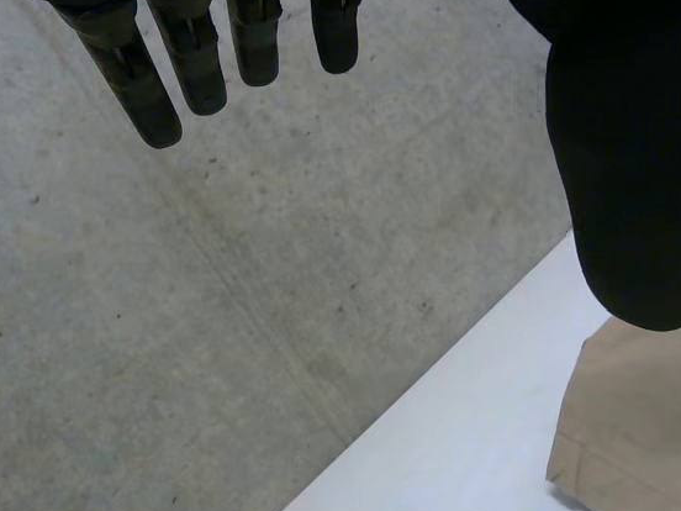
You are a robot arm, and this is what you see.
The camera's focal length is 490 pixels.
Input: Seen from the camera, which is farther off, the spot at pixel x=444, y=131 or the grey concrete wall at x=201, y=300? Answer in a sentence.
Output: Looking at the spot at pixel x=444, y=131 and the grey concrete wall at x=201, y=300, the one further back is the spot at pixel x=444, y=131.
